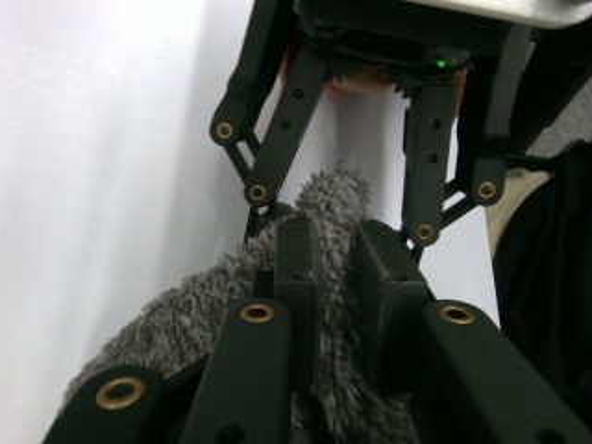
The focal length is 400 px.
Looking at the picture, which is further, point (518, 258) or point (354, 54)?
point (518, 258)

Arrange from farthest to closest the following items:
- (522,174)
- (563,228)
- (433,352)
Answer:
1. (522,174)
2. (563,228)
3. (433,352)

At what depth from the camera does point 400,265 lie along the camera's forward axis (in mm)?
79

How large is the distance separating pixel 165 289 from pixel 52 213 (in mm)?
64

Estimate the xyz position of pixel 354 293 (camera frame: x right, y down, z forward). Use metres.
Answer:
(0.013, 0.016, 0.090)

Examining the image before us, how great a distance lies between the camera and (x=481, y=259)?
193 millimetres

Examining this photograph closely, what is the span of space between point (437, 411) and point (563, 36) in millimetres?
385

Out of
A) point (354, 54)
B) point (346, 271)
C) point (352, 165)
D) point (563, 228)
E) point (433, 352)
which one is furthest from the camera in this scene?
point (563, 228)

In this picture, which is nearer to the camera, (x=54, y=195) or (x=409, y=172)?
(x=409, y=172)

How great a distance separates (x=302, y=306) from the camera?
7.6cm

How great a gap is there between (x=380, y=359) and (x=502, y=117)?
8.4cm

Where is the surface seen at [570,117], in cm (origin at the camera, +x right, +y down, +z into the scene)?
(70.8, -26.9, 102.5)

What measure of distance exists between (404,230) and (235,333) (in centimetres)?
8.5

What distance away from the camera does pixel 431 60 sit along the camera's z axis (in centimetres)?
11.4

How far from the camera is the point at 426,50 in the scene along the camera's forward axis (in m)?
0.113

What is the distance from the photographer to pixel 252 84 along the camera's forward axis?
12.8 centimetres

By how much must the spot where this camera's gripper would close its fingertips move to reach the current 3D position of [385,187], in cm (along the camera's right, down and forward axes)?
(3.5, -2.5, 8.7)

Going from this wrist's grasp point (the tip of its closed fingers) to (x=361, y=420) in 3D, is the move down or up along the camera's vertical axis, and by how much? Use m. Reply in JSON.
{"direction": "down", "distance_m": 0.032}

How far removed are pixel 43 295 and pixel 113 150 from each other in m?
0.073

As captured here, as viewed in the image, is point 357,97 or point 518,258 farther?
point 518,258

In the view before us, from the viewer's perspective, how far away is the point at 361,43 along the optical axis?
0.379 ft

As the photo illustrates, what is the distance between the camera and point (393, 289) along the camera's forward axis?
7.3 cm

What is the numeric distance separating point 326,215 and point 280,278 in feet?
0.087

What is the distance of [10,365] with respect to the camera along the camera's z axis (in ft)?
0.533

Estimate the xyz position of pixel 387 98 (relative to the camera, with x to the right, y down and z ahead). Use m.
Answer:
(0.049, -0.066, 0.216)

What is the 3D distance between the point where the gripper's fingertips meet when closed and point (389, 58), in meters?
0.058

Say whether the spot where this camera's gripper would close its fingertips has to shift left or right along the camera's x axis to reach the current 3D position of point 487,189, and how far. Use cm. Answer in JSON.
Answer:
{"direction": "right", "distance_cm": 5.1}
